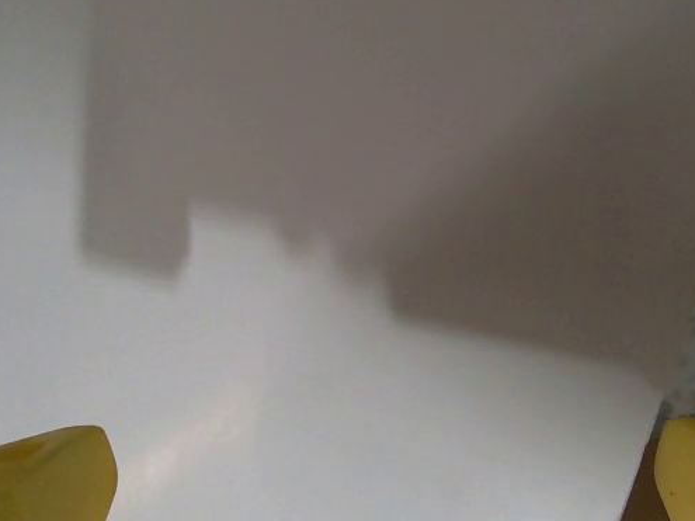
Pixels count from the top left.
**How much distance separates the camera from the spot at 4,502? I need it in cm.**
approximately 7.2 centimeters

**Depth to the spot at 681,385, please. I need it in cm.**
approximately 43.6 centimeters

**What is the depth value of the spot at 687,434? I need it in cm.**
approximately 8.4 centimeters

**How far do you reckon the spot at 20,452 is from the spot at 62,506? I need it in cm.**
approximately 1.0 centimeters

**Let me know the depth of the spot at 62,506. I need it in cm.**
approximately 8.4 centimeters

